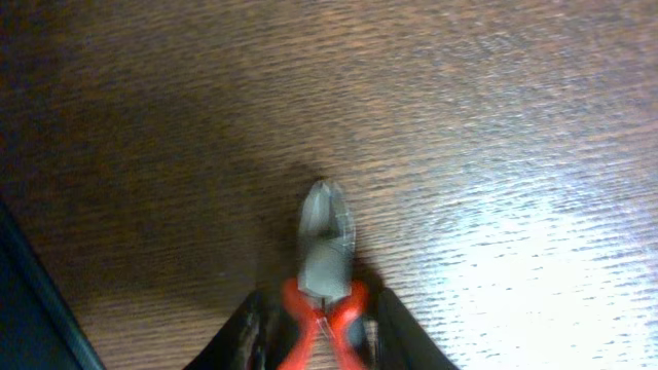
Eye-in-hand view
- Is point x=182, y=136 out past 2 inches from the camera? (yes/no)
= yes
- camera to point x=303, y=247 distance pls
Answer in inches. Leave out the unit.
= 3.5
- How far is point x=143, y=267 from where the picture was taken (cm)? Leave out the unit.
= 9.6
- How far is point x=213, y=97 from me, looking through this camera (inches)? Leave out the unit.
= 3.3
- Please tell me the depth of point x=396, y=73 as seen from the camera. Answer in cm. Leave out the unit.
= 8.0
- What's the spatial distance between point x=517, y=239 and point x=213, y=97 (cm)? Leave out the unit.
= 8.9
